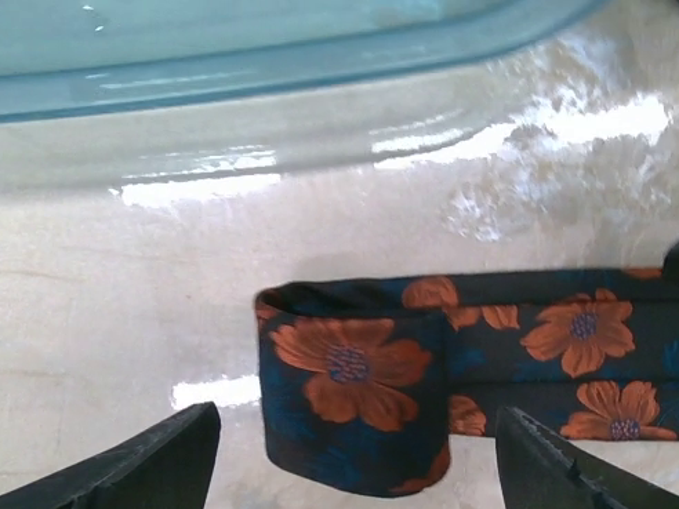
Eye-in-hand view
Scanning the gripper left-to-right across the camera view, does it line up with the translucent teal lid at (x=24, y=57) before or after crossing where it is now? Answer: before
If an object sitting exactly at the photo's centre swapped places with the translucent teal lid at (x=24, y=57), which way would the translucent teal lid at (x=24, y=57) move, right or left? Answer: right
